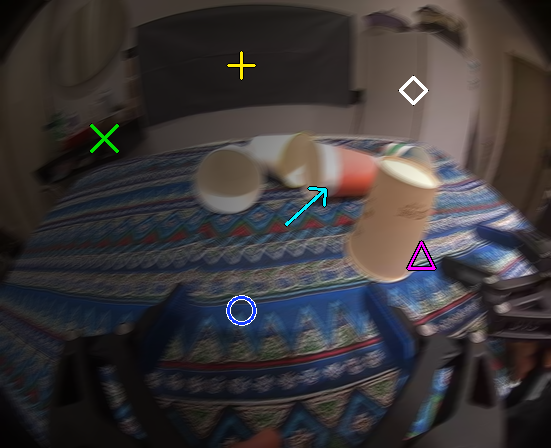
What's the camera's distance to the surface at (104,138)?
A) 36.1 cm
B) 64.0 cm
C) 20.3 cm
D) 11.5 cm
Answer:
B
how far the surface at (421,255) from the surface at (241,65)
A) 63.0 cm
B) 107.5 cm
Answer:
B
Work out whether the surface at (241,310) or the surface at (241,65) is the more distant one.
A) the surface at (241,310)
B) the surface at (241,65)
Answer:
B
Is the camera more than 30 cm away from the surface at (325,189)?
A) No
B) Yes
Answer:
A
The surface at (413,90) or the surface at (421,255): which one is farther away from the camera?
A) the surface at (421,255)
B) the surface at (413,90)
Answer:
B
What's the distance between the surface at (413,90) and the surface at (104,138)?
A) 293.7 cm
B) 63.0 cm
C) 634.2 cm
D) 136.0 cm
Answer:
D
